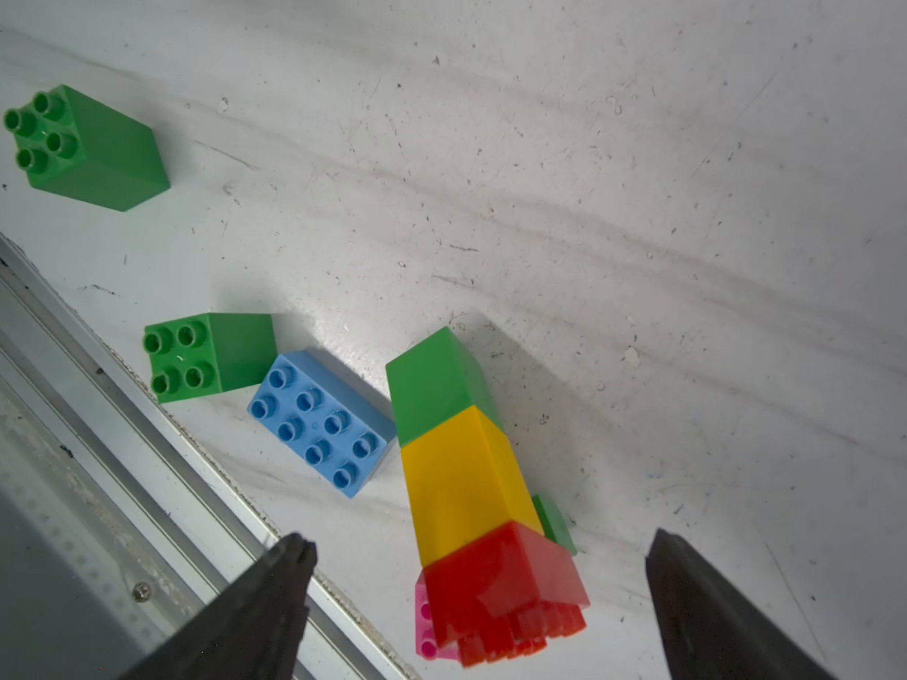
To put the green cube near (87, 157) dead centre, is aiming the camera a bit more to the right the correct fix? no
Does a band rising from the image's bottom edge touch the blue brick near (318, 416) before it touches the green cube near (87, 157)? yes
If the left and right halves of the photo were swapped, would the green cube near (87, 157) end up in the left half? no
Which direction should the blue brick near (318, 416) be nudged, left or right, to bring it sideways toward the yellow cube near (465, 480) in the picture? right
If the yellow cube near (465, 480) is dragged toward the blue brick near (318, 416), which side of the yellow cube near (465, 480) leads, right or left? left
